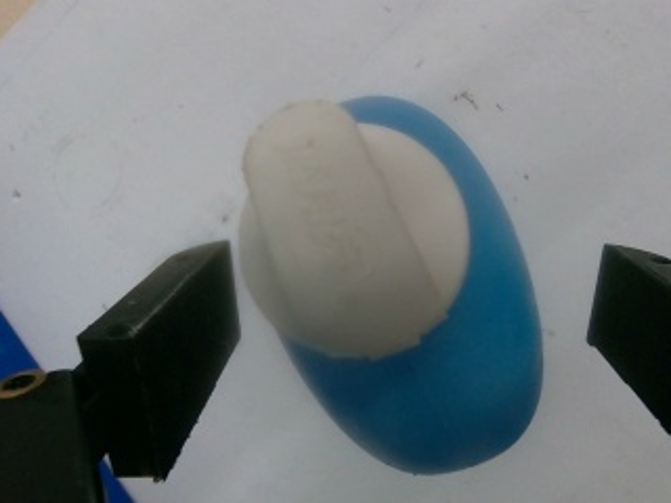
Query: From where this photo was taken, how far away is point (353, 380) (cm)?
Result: 7.7
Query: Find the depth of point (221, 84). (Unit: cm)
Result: 28.5
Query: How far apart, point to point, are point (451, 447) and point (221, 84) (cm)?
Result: 26.1
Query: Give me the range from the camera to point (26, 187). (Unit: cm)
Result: 31.1
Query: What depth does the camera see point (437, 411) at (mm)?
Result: 77
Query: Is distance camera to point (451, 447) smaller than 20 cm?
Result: yes
